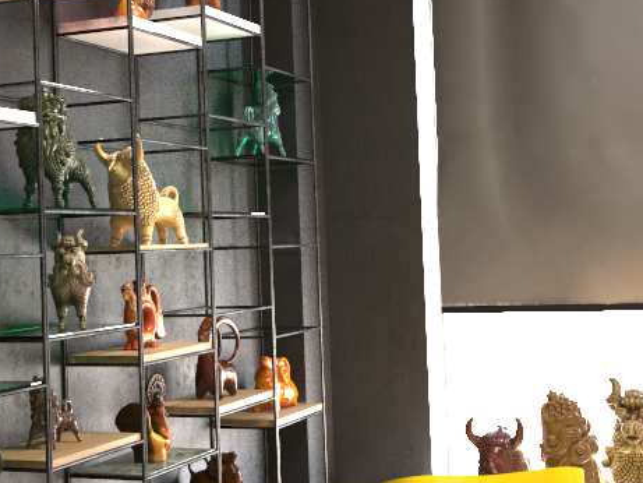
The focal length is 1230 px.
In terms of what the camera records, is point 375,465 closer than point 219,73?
No

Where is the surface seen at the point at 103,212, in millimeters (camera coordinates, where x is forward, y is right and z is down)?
(3470, -615, -81)

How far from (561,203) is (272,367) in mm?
1368

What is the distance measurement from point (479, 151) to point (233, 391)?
4.96ft

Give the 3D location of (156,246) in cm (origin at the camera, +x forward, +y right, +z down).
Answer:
(378, -51, 1)

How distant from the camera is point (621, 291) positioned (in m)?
4.94

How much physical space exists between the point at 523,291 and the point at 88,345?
197 cm

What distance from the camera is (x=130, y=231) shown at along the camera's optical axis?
13.6ft

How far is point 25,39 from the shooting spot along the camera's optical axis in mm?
3608

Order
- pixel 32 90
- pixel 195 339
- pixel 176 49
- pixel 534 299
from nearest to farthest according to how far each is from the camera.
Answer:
pixel 32 90 → pixel 176 49 → pixel 195 339 → pixel 534 299

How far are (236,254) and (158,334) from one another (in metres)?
0.98

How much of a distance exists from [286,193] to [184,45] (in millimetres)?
1197

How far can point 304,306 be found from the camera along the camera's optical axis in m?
5.12

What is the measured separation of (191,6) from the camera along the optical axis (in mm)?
4155

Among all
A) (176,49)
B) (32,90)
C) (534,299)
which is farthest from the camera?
(534,299)

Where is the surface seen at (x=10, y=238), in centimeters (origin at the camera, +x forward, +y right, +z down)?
(351, -89, -1)

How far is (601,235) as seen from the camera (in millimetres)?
4931

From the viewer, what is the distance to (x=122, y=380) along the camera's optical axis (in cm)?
407

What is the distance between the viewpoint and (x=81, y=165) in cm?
348

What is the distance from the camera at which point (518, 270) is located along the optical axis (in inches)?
200

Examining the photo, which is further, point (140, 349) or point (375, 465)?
point (375, 465)

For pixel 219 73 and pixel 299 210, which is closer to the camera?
pixel 219 73

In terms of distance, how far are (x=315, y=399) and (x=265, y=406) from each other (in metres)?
0.45
